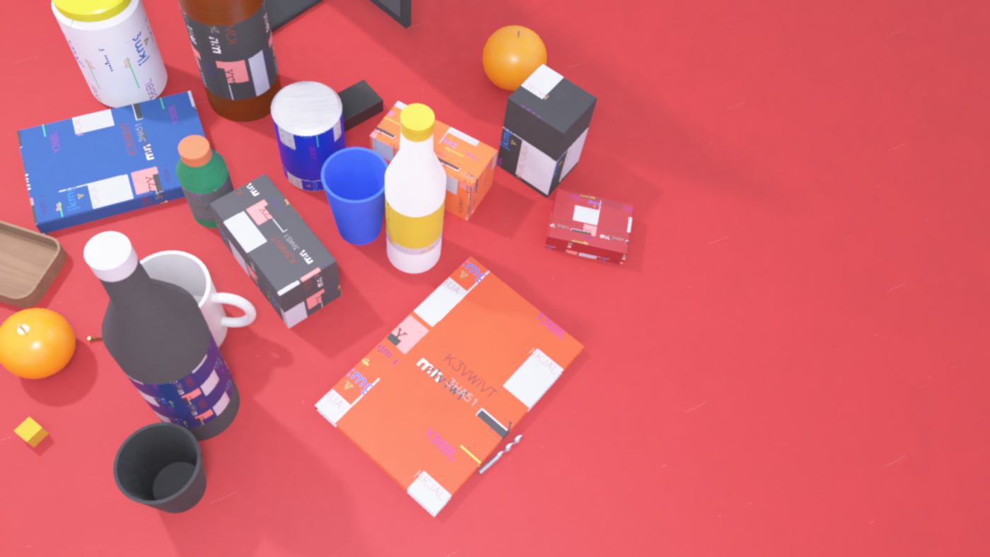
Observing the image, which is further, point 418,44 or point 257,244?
point 418,44

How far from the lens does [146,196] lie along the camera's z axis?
35.98 inches

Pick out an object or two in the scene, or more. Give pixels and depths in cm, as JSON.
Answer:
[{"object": "bottle", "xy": [202, 177], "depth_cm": 85.1}]

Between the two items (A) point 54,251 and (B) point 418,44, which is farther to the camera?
(B) point 418,44

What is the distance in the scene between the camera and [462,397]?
845 millimetres

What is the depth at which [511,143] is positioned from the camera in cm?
95.2

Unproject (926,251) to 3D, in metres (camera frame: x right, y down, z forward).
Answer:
(0.521, -0.033, 1.006)

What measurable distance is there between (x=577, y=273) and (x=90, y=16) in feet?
1.91

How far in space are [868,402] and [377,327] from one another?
535mm

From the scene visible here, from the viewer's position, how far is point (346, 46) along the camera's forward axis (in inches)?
42.18

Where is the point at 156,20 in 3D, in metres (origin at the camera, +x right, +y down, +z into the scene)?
(-0.431, -0.328, 1.060)

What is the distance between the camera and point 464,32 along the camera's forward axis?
110.3 cm

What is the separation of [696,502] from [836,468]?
0.16 meters

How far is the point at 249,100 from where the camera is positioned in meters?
0.97

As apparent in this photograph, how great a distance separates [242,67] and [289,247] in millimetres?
232

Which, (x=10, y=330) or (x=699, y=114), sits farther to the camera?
(x=699, y=114)

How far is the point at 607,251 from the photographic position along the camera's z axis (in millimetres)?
936

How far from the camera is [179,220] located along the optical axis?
0.93 metres
